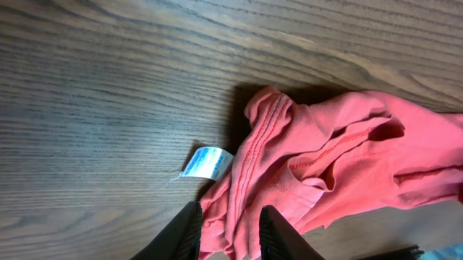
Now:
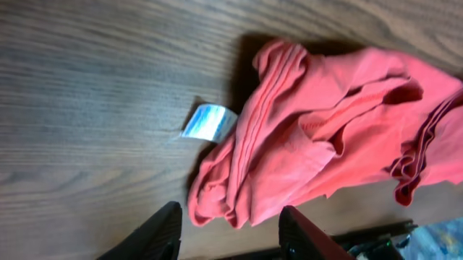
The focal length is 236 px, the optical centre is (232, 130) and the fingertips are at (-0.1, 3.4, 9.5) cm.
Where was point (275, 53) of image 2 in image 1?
[263, 105]
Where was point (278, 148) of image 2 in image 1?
[270, 188]
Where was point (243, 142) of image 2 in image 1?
[238, 182]
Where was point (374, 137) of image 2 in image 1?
[364, 170]
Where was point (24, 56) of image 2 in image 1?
[43, 115]
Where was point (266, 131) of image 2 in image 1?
[259, 172]
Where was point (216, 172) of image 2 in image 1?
[215, 209]
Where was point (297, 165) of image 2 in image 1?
[290, 203]
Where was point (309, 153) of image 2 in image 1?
[300, 192]
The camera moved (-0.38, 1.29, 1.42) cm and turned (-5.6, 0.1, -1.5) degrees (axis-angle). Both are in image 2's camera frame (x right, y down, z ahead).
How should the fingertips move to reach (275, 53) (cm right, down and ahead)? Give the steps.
Match in image 1: (263, 105)
Lens distortion: small
Without the rotation = (263, 105) rotated by (5.6, -0.1, 1.5) degrees = (264, 82)
Parallax in y = 82 − 53 = 29 px
Pixels from centre = 82 − 130 = -48 px
Depth = (focal length × move down − pixels from centre × move ahead) ÷ parallax = (236 × 1.29 − (-48) × 1.42) ÷ 29 = (304.44 − (-68.16)) ÷ 29 = 372.6 ÷ 29 = 12.8 cm
Right of the camera = (x − centre x) × depth ÷ focal length = (275 − 232) × 12.8 ÷ 236 = 2.3 cm
Down from the camera = (y − centre y) × depth ÷ focal length = (53 − 130) × 12.8 ÷ 236 = -4.2 cm
From the fingertips = (right, down, depth) − fingertips = (2.3, -4.2, 12.8) − (-0.1, 3.4, 9.5) = (2.4, -7.6, 3.3) cm
Between the fingers? no
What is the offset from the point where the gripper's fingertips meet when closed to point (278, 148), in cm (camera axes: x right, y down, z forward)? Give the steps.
Match in image 1: (270, 188)
Lens distortion: small
Without the rotation = (270, 188) rotated by (5.6, -0.1, 1.5) degrees = (268, 165)
Parallax in y = 165 − 148 = 17 px
Pixels from centre = 165 − 130 = 35 px
Depth = (focal length × move down − pixels from centre × move ahead) ÷ parallax = (236 × 1.29 − 35 × 1.42) ÷ 17 = (304.44 − 49.7) ÷ 17 = 254.74 ÷ 17 = 15.0 cm
Right of the camera = (x − centre x) × depth ÷ focal length = (278 − 232) × 15.0 ÷ 236 = 2.9 cm
Down from the camera = (y − centre y) × depth ÷ focal length = (148 − 130) × 15.0 ÷ 236 = 1.1 cm
From the fingertips = (right, down, depth) − fingertips = (2.9, 1.1, 15.0) − (-0.1, 3.4, 9.5) = (3.0, -2.3, 5.5) cm
Between the fingers? no
